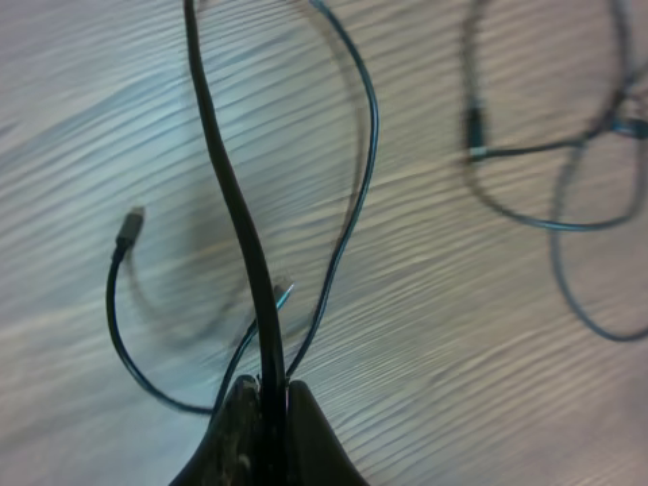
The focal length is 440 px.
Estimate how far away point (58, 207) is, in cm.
28.8
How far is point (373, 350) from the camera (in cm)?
34.1
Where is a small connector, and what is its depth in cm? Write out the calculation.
Location: (131, 227)
Edge pixels: (122, 246), (141, 208)
Span in pixels = √((141 − 122)² + (246 − 208)²) = 42 px
Physical span ≈ 2.9 cm
Depth = focal length × physical span ÷ span in pixels = 440 × 2.9 ÷ 42 = 30.4 cm
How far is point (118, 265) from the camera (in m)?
0.30
